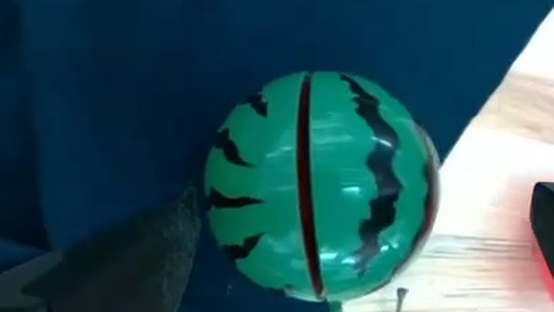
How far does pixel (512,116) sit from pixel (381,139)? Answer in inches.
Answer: 4.1 in
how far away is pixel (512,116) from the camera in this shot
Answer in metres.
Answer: 0.178 m
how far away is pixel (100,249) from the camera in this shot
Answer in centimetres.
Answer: 7.7 cm
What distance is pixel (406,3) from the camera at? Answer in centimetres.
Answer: 15.2 cm
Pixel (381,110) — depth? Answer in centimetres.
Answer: 10.8 cm
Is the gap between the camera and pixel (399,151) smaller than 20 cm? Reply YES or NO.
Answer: YES
